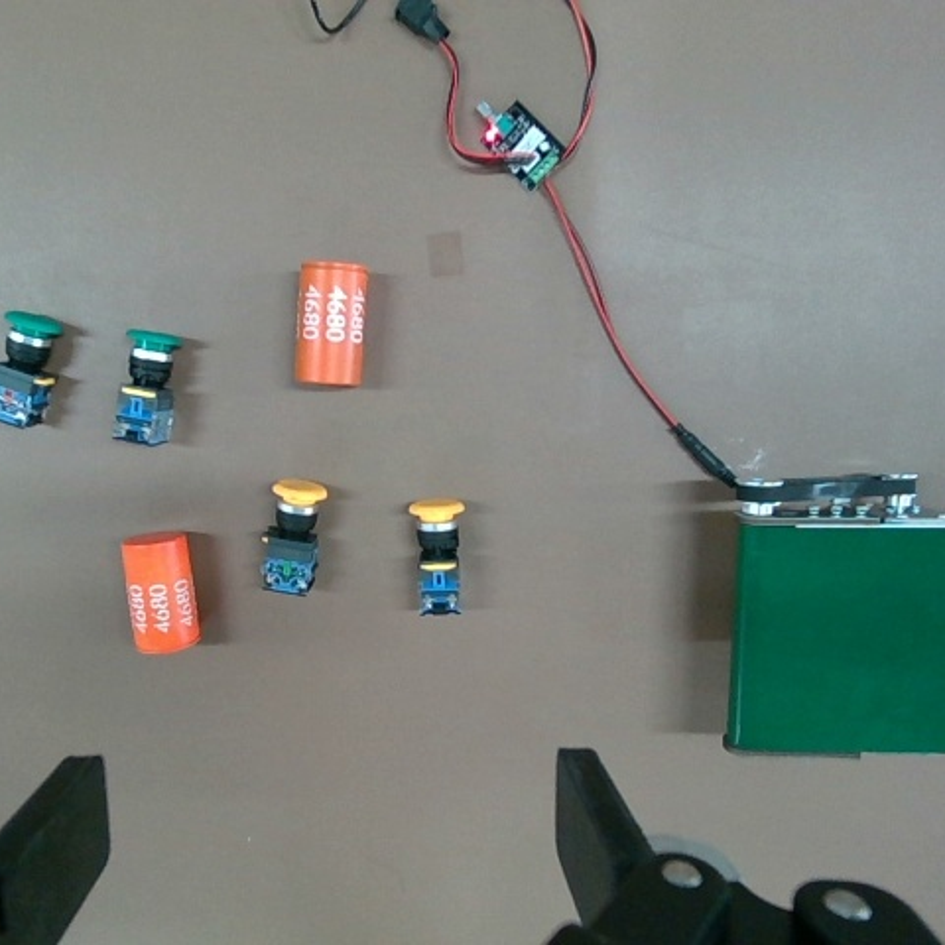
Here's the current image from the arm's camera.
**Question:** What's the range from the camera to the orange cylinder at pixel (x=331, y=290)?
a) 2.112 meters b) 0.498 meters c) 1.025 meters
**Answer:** b

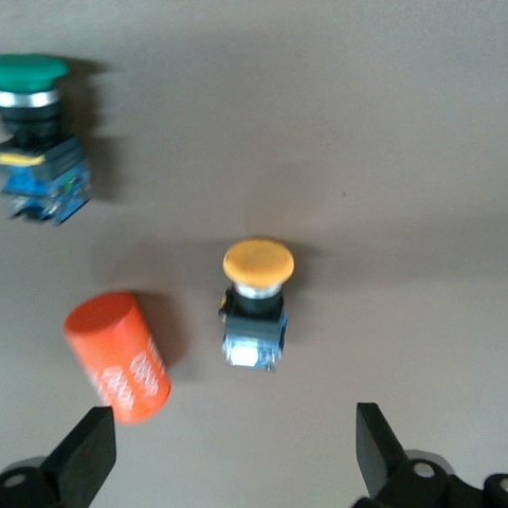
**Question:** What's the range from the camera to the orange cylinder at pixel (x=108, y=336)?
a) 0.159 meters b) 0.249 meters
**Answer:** b

